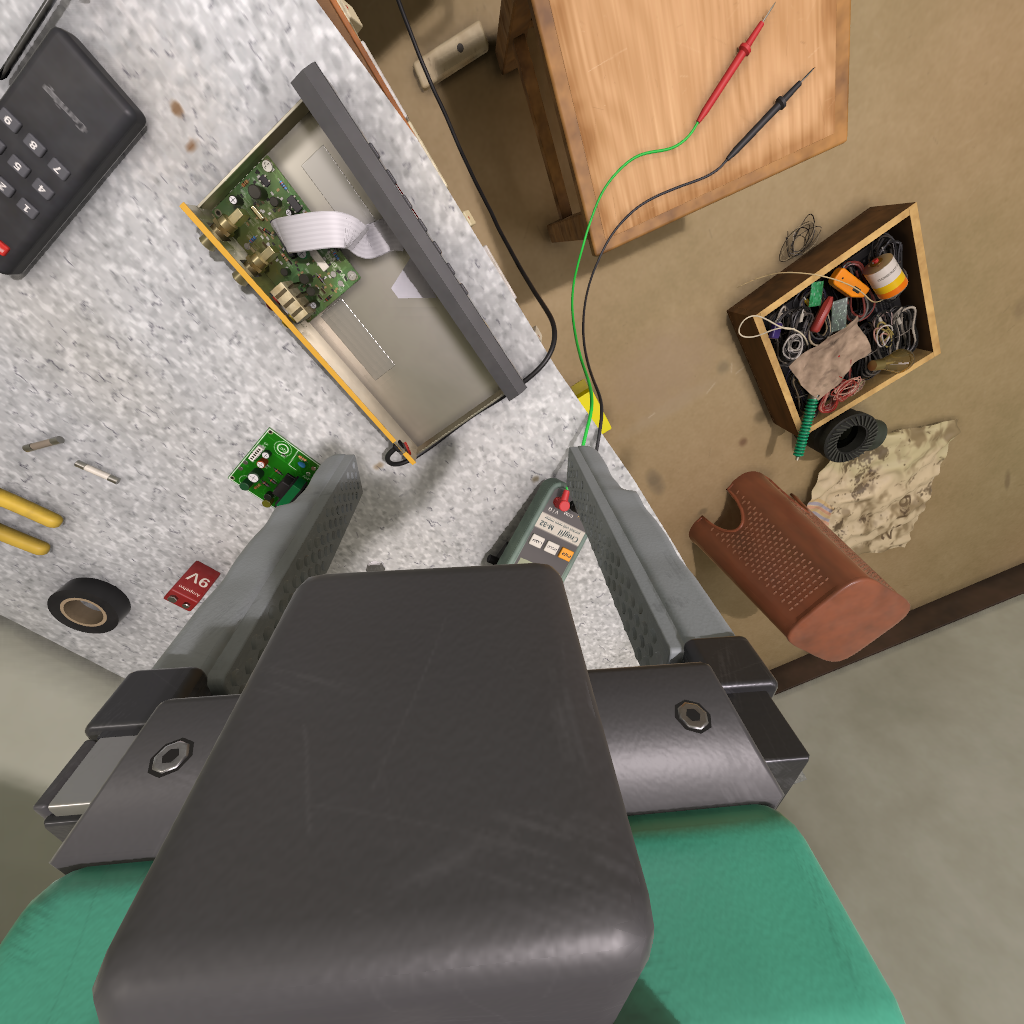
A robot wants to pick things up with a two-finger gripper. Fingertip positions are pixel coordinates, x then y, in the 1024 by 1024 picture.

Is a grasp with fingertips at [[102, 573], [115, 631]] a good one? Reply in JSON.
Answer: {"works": true}

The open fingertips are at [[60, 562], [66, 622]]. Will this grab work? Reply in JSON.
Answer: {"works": false, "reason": "slips"}

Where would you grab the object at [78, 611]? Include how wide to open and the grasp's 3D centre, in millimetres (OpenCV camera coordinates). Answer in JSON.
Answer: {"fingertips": [[51, 579], [134, 622]], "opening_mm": 83, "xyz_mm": [-443, 95, 450]}

